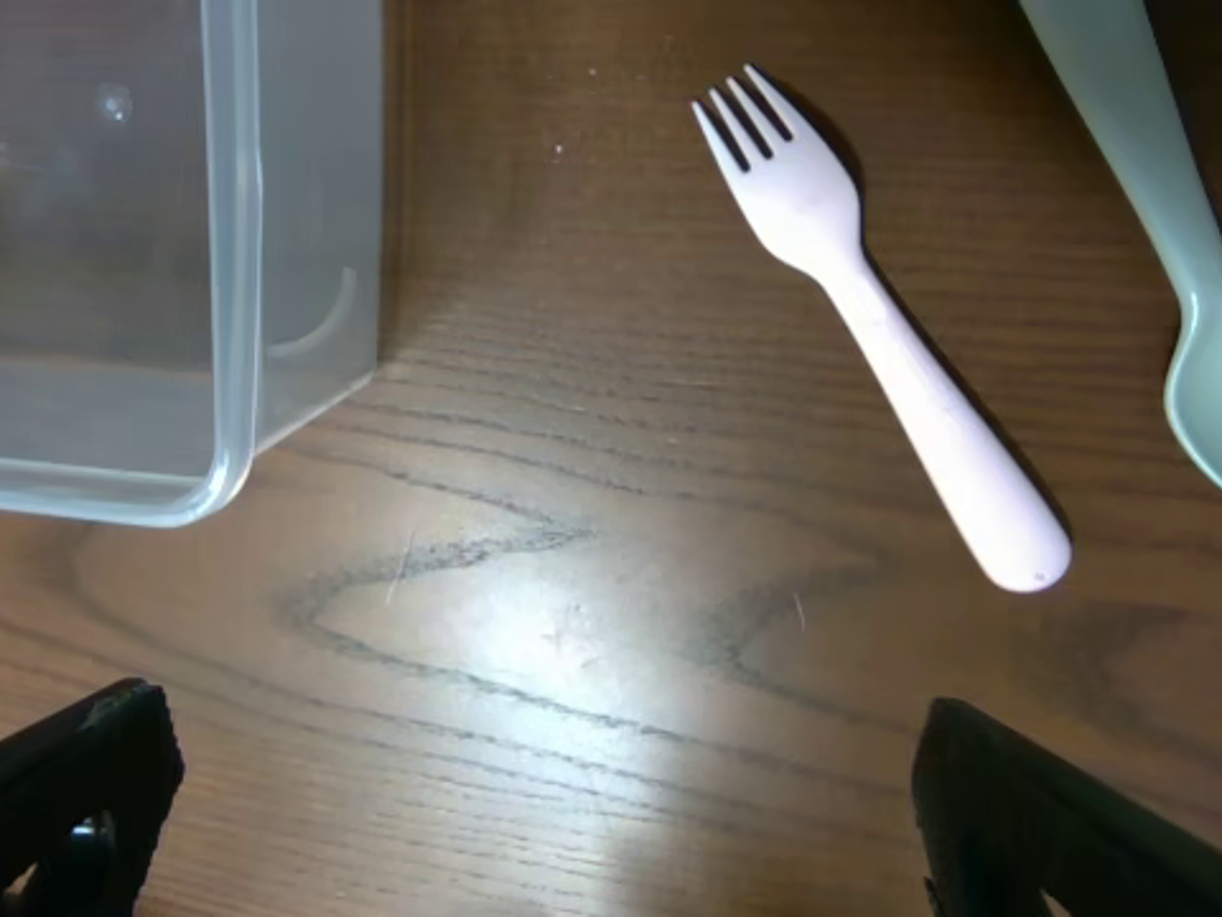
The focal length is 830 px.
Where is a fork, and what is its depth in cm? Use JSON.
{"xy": [785, 177], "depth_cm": 20.6}
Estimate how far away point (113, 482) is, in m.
0.170
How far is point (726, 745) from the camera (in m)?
0.259
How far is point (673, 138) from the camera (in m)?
0.219
